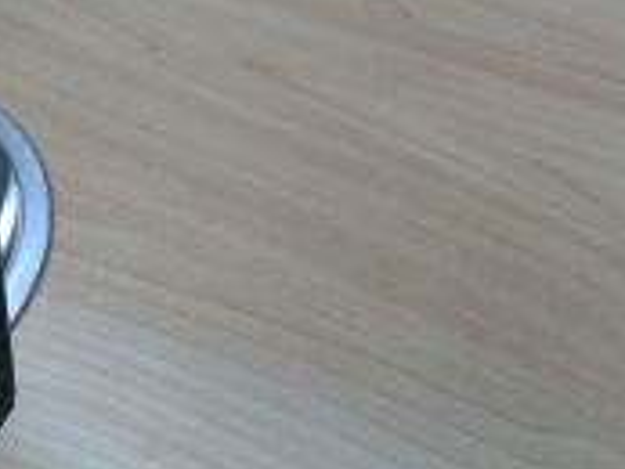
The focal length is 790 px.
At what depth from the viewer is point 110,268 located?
247 mm

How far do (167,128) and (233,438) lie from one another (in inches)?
4.69

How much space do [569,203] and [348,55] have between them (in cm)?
10.2

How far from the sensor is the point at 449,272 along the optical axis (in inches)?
10.06

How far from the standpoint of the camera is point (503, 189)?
277 mm

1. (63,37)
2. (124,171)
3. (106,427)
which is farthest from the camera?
(63,37)

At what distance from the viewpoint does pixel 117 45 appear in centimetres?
30.6

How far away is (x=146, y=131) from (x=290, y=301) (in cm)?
8.6

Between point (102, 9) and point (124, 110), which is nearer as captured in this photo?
point (124, 110)

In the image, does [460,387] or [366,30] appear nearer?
[460,387]

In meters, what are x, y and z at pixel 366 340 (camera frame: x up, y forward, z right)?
(-0.032, 0.239, 0.016)

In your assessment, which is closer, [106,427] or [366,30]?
[106,427]

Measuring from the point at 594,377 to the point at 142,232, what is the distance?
14.7 cm

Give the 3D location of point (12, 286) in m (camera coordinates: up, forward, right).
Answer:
(-0.016, 0.240, -0.093)

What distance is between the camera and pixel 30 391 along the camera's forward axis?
22.2 cm

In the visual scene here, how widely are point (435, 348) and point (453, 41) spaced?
0.455 feet

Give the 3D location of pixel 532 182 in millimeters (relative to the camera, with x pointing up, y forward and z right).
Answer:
(18, 280, 77)

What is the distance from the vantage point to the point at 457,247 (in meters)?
0.261

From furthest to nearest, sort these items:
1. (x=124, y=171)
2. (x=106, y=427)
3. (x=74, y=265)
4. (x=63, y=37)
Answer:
1. (x=63, y=37)
2. (x=124, y=171)
3. (x=74, y=265)
4. (x=106, y=427)

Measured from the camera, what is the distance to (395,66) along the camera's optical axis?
309 millimetres

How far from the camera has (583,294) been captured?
254 mm

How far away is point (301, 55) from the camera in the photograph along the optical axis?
309mm

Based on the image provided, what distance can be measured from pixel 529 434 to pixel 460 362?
0.028 metres
